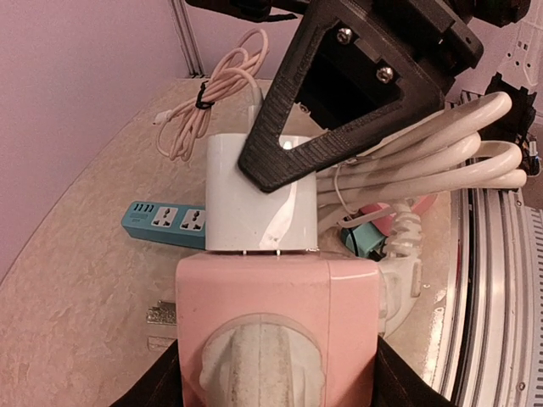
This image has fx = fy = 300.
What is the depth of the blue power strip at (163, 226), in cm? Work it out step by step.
Real size: about 5.5 cm
Opposite edges: (162, 242), (165, 203)
Apparent size = sqrt((165 - 162)^2 + (242 - 203)^2) = 39 px
Distance = focal length * real size / apparent size = 300 * 5.5 / 39 = 42.3 cm
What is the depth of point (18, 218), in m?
0.435
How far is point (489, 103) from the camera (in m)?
0.092
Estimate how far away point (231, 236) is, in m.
0.100
